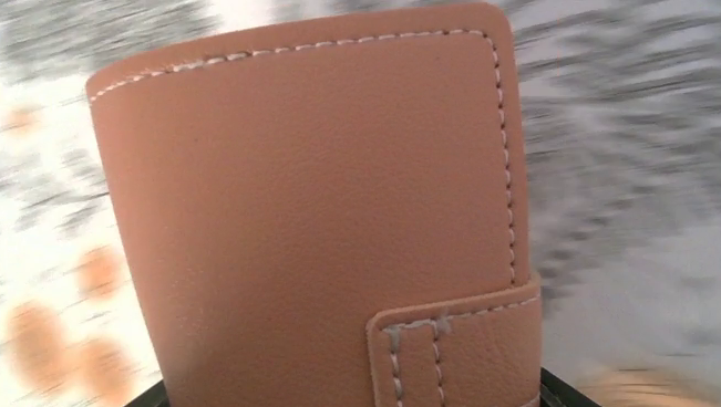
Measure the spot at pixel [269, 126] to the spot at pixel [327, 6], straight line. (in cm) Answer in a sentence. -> Taking depth into account, the spot at pixel [269, 126] and the spot at pixel [327, 6] are 7.1 centimetres apart.
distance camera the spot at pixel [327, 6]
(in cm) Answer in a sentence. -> Measured from the camera, the spot at pixel [327, 6] is 12.5 centimetres away.
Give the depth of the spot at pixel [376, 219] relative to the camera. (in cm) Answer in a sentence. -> Seen from the camera, the spot at pixel [376, 219] lies at a depth of 6.8 centimetres.
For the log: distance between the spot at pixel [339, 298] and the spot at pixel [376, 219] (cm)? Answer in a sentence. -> The spot at pixel [339, 298] and the spot at pixel [376, 219] sit about 1.2 centimetres from each other.
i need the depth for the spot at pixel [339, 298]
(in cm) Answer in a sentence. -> In this image, the depth of the spot at pixel [339, 298] is roughly 6.8 centimetres.
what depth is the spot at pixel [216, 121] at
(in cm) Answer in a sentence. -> The distance from the camera to the spot at pixel [216, 121] is 6.6 centimetres.
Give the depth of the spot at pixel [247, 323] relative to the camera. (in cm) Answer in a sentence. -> The z-distance from the camera to the spot at pixel [247, 323] is 6.8 centimetres.
